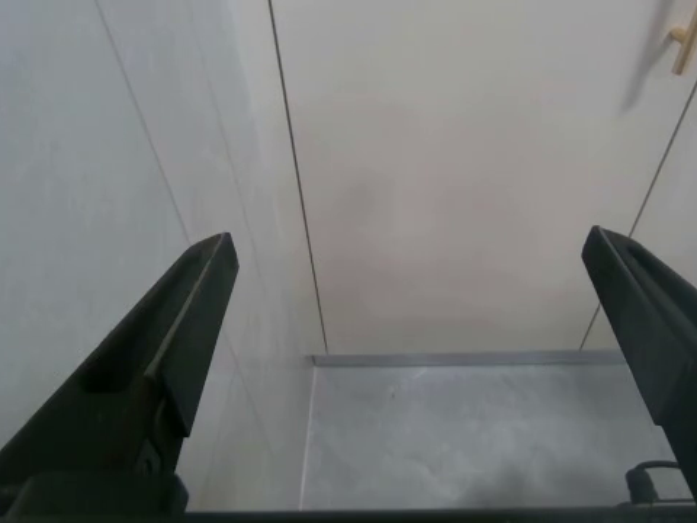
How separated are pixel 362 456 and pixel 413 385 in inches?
5.64

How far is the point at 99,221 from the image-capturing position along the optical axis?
0.224 meters

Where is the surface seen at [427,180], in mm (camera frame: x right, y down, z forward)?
(91, -93, 544)

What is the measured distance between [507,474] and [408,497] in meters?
0.152

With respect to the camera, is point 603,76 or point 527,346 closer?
point 603,76

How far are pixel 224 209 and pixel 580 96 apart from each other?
363 millimetres

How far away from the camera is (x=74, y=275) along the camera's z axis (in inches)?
8.09

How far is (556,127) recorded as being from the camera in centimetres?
48.9

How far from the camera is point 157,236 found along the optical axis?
0.281 meters

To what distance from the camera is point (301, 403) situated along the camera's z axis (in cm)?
70.1

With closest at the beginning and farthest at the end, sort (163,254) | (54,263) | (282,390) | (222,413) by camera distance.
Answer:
(54,263)
(163,254)
(222,413)
(282,390)

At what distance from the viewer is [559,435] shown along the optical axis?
71.7 cm

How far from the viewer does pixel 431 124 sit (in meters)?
0.496

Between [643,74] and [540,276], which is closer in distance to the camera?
[643,74]

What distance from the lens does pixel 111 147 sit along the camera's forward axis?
23.5cm

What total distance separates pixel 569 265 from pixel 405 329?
255 mm

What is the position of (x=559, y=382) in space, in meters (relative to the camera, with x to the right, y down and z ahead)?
(0.358, 0.206, 0.779)
